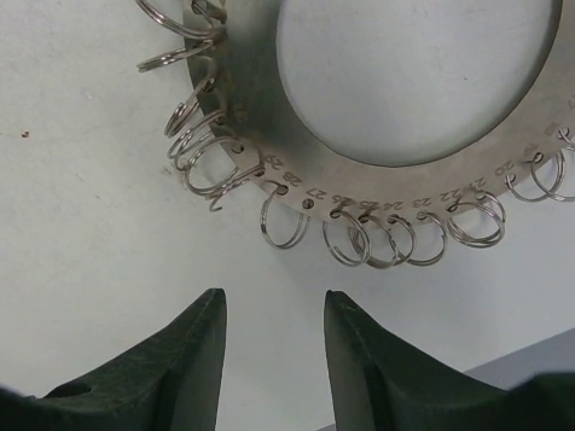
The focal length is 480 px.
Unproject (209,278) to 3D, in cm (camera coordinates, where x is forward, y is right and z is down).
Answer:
(19.7, -3.3, 2.6)

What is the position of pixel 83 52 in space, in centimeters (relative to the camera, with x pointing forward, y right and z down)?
(14.1, -6.0, -4.8)

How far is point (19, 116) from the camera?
149 millimetres

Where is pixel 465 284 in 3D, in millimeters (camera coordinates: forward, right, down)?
(217, 82, 32)

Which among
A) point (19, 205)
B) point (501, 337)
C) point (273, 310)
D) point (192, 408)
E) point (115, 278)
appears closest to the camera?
point (192, 408)

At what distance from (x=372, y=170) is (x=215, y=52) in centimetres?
6.9

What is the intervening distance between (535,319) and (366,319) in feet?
0.547

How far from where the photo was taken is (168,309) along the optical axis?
20.5 cm

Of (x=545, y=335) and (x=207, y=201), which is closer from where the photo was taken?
(x=207, y=201)

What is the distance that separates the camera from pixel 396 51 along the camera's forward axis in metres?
0.152

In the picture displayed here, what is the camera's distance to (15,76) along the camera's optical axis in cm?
14.2

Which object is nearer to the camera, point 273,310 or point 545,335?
point 273,310

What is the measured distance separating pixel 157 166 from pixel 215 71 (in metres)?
0.040

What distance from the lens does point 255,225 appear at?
0.184 meters

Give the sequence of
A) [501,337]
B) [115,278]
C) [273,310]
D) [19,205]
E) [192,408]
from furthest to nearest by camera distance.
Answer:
1. [501,337]
2. [273,310]
3. [115,278]
4. [19,205]
5. [192,408]

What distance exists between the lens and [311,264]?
0.199 metres

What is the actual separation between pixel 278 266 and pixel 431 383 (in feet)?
0.417

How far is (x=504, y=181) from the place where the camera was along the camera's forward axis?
0.601 feet

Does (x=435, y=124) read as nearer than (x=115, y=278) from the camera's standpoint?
Yes

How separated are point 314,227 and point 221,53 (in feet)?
0.250

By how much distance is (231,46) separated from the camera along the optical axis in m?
0.141

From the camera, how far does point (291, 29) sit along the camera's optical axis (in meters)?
0.144
